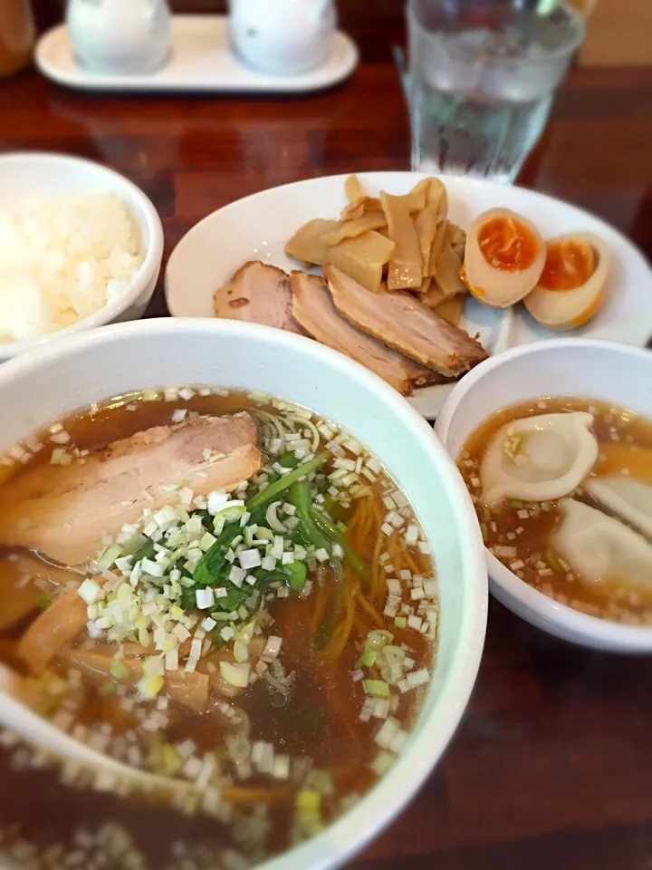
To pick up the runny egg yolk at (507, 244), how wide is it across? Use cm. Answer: 3.2 cm
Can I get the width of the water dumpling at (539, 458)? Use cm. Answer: 3.9 cm
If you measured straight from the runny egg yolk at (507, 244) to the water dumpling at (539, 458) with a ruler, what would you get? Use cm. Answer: 12.5 cm
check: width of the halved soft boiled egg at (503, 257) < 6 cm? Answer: yes
